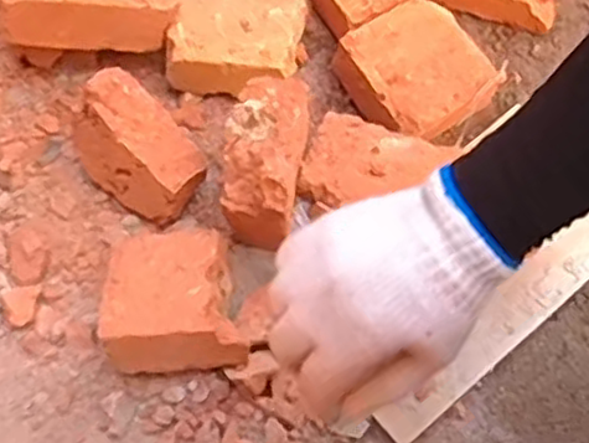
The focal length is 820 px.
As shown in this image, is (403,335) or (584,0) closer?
(403,335)

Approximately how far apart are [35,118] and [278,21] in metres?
0.230

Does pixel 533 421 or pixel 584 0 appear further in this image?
pixel 584 0

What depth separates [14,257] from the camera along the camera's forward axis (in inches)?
26.55

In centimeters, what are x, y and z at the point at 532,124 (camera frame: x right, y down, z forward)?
(11.8, -4.8, 40.2)

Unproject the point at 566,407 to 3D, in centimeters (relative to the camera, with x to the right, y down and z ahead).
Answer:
(21.2, 14.5, 63.0)

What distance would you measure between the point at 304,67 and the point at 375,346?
0.389 metres

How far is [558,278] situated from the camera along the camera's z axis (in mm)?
662

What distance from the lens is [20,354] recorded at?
2.112 feet

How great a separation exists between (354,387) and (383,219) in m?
0.093

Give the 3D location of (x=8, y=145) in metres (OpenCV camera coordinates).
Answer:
(-0.247, -0.065, 0.715)

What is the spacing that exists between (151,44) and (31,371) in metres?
0.289

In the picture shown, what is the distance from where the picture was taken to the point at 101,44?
691mm

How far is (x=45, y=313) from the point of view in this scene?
0.659 meters

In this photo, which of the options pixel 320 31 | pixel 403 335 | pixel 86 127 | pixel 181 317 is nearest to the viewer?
pixel 403 335

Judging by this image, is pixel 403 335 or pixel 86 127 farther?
pixel 86 127

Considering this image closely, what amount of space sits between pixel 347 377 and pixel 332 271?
0.057m

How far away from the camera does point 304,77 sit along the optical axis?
2.438ft

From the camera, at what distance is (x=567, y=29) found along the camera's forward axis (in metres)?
0.776

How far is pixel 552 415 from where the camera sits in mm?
630

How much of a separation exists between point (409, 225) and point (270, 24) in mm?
332

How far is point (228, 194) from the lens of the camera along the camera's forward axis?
60.7cm

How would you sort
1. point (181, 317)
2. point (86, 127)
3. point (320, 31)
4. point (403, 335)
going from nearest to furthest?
point (403, 335) → point (181, 317) → point (86, 127) → point (320, 31)
